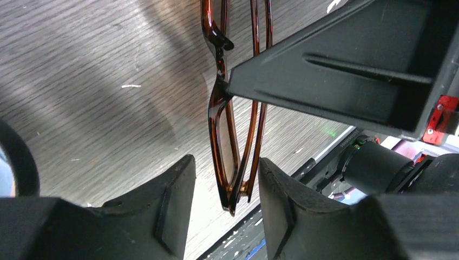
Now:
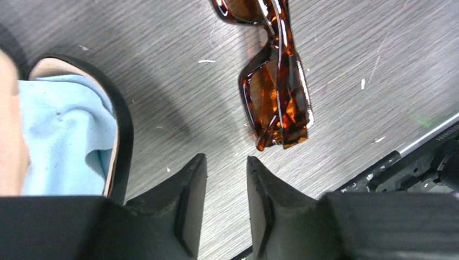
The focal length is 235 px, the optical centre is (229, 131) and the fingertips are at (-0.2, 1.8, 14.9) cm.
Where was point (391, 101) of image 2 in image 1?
[306, 116]
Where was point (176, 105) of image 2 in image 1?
[95, 134]
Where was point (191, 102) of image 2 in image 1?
[114, 130]
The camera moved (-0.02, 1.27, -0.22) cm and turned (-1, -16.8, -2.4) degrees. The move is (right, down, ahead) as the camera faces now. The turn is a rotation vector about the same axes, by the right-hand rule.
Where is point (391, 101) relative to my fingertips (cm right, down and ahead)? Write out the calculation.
In image 1: (306, 116)
Lens distortion: small, but there's too little parallax to triangulate reliably
Depth by eye ≈ 19.7 cm
Right of the camera = (x - centre x) × depth / focal length = (391 - 229) × 19.7 / 235 = 13.6 cm
Down from the camera = (y - centre y) × depth / focal length = (101 - 131) × 19.7 / 235 = -2.5 cm
From the fingertips = (right, down, depth) - fingertips = (13.6, -2.5, 19.7) - (-0.2, 1.8, 14.9) = (13.8, -4.3, 4.8) cm
Is that point where the fingertips would close? no
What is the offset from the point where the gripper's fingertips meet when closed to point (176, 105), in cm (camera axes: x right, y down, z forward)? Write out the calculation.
In image 1: (95, 134)
Lens distortion: small
Without the rotation = (95, 134) rotated by (1, 16.8, 2.4) degrees = (175, 126)
Parallax in y = 126 - 105 = 21 px
Pixels from centre = 126 - 131 = -5 px
Depth = (focal length × move down - pixels from centre × move ahead) / parallax = (235 × 1.27 - (-5) × (-0.22)) / 21 = (298.45 - 1.1) / 21 = 297.35 / 21 = 14.2 cm
Right of the camera = (x - centre x) × depth / focal length = (176 - 229) × 14.2 / 235 = -3.2 cm
Down from the camera = (y - centre y) × depth / focal length = (105 - 131) × 14.2 / 235 = -1.6 cm
From the fingertips = (right, down, depth) - fingertips = (-3.2, -1.6, 14.2) - (-0.2, 1.8, 14.9) = (-3.0, -3.4, -0.7) cm
Is that point where the fingertips would close? no
